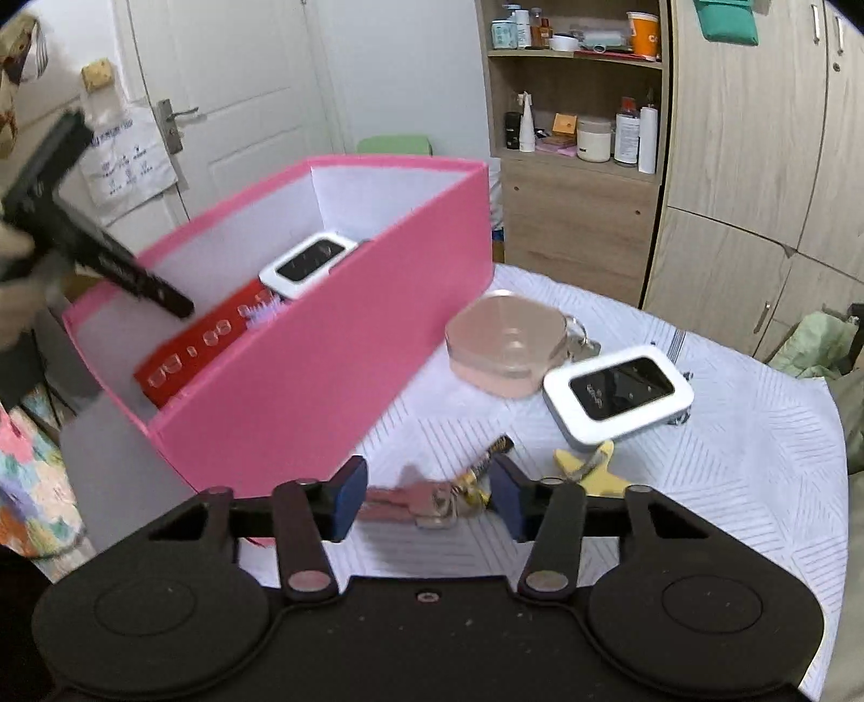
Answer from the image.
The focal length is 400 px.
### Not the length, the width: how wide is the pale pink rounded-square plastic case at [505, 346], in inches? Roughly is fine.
Roughly 3 in.

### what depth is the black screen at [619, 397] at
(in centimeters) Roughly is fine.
The depth is 24 cm.

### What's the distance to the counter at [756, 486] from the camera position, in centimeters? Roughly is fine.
Somewhere near 18 cm.

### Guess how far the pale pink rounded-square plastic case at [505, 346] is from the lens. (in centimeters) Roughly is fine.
Maybe 26 cm.

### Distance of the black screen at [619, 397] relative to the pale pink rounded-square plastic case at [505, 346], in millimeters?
Looks like 82 mm.

